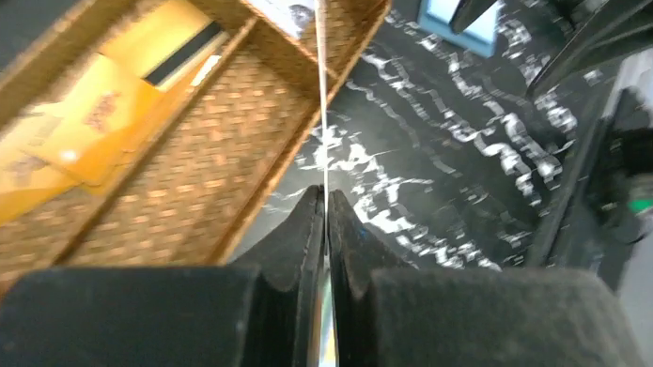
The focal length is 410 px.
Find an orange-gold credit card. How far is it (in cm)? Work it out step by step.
Pixel: (111, 99)
Endpoints: (61, 168), (126, 71)
Size in pixels = sqrt((126 - 61)^2 + (168 - 71)^2) = 117 px
True size: about 7.8 cm
Distance from the camera = focal length * true size / size in pixels = 410 * 7.8 / 117 = 27.3 cm
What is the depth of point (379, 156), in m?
0.393
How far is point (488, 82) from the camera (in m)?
0.480
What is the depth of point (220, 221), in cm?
30.8
